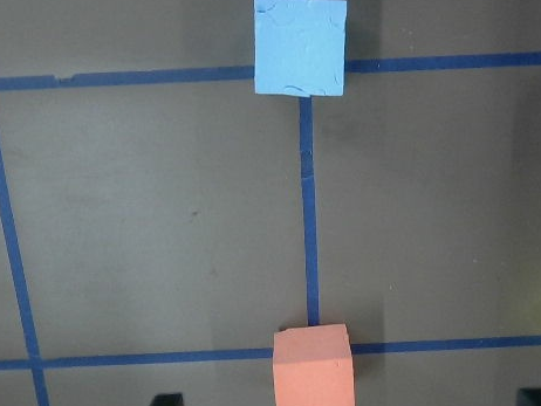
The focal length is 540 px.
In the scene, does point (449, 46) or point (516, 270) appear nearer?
point (449, 46)

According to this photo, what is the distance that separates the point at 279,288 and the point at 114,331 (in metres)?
0.15

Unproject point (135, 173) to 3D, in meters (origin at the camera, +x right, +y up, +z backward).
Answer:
(-0.107, 0.023, -0.443)

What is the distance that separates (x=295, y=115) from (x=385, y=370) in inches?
9.37

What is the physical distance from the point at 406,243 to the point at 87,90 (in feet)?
0.92

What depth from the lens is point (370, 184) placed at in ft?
1.43

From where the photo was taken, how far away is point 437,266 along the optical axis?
17.70 inches

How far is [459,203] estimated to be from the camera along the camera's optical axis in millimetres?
435

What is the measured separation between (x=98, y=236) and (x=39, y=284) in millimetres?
69

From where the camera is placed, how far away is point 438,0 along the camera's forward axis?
397 mm

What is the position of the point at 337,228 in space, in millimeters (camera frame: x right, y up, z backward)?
(55, -21, -446)

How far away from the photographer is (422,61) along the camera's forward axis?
1.341 ft

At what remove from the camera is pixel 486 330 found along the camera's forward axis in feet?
1.52

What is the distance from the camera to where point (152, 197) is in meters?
0.45

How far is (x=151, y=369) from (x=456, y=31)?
1.240 ft

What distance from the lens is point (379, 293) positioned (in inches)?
18.05

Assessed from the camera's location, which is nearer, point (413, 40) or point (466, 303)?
point (413, 40)

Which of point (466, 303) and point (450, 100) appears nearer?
point (450, 100)

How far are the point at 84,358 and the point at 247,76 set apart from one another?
0.28 metres

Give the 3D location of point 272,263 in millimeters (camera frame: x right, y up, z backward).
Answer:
(2, -51, -456)

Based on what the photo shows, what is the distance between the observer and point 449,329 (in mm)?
464
